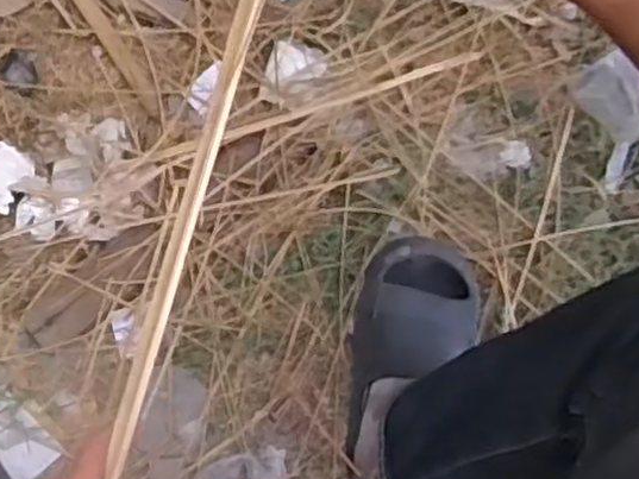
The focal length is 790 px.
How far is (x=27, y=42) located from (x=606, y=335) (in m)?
0.658

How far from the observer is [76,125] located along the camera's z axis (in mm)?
822

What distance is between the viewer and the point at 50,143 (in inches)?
32.96

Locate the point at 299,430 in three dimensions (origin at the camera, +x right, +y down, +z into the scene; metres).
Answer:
(-0.022, 0.203, 0.830)

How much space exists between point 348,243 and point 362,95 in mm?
146

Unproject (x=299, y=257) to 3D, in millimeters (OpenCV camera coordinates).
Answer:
(-24, 21, 838)

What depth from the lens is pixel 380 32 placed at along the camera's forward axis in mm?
902

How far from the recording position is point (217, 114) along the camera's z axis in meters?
0.384

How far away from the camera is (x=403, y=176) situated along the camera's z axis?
0.871 m

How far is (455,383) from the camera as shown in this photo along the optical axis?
0.650 metres

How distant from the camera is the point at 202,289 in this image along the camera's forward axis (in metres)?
0.808

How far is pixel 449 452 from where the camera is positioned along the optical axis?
0.658 meters

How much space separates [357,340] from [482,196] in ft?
0.641

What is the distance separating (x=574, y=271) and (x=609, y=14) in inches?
19.38

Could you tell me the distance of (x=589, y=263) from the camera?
2.972ft

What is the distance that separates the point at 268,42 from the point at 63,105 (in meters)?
0.224

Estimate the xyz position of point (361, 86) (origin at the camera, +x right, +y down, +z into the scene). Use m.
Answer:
(0.034, -0.149, 0.857)

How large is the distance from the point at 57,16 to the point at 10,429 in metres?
0.440
